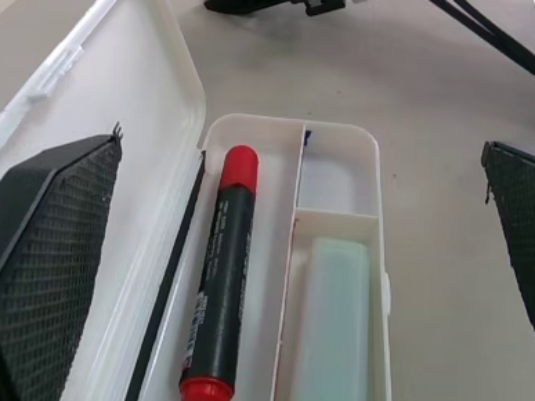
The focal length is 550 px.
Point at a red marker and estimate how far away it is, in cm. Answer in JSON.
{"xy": [214, 336], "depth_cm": 19.1}
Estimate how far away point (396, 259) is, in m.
0.23
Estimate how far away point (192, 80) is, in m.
0.28
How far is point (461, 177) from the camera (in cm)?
27.6
